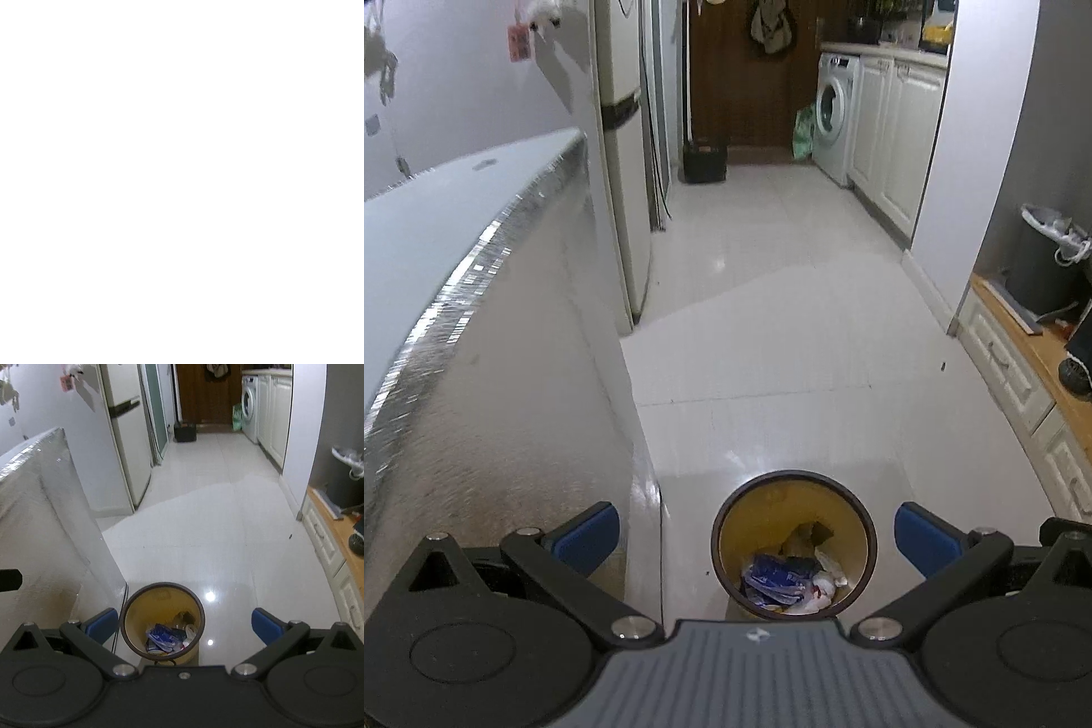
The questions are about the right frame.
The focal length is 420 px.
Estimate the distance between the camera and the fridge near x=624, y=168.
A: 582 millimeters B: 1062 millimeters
B
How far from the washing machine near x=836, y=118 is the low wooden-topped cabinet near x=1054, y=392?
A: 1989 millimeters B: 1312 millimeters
A
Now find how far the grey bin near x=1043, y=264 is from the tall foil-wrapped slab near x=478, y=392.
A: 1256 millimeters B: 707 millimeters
A
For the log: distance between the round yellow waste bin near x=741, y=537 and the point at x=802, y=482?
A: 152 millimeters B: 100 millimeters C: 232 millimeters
A
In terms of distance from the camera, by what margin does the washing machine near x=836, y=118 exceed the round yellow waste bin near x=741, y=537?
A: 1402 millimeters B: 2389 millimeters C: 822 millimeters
A
